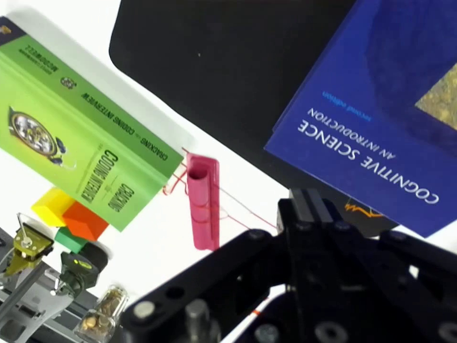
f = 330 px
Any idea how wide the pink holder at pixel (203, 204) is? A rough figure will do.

4 cm

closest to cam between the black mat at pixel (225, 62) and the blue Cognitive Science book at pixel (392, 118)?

the blue Cognitive Science book

